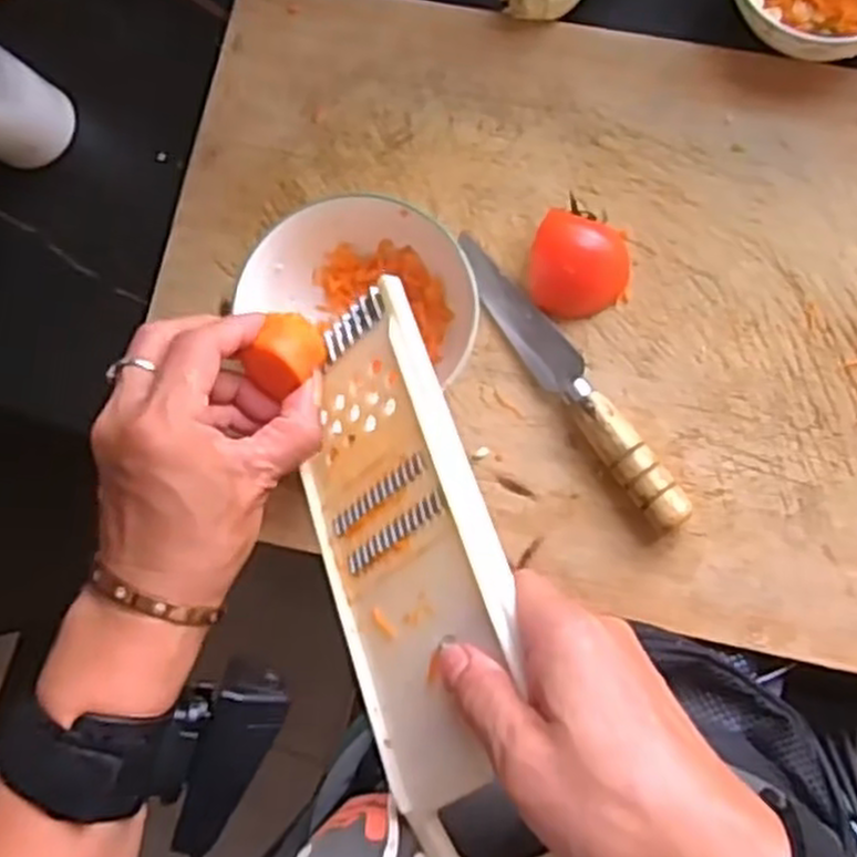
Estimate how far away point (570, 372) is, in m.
0.47
